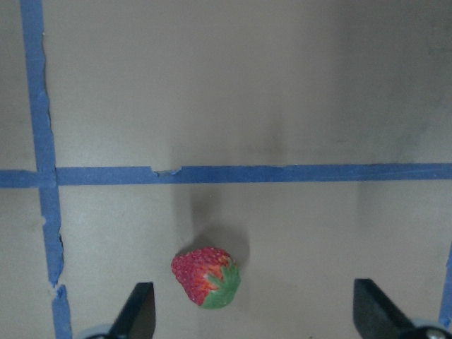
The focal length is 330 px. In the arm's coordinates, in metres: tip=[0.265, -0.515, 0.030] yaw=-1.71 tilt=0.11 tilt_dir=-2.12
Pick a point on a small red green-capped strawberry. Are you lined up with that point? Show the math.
Small red green-capped strawberry: at (206, 271)
Where the gripper would land: (242, 259)
Offset right in the image ≈ -0.021 m
Offset up in the image ≈ 0.006 m (as if seen from straight overhead; perspective puts the point's pixel below the landing spot)
Image right, in the arm's axes = (cos(yaw), sin(yaw)) = (cos(-1.71), sin(-1.71)) = (-0.139, -0.990)
Image up, in the arm's axes = (-sin(yaw), cos(yaw)) = (0.990, -0.139)
Move = offset right × image right + offset up × image up = -0.021 × (-0.139, -0.990) + 0.006 × (0.990, -0.139) = (0.009, 0.020) m
New position = tip + move = (0.265, -0.515) + (0.009, 0.020) = (0.274, -0.495) m
Length of the move = √(0.009² + 0.020²) = 0.022 m
Lined up (within 0.02 m)? 0.022 ≥ 0.02, so no
